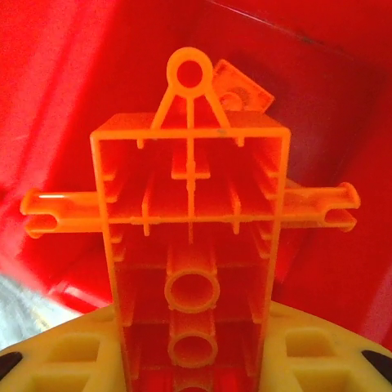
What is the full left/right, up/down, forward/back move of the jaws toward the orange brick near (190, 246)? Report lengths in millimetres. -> left 0 mm, up 34 mm, back 13 mm
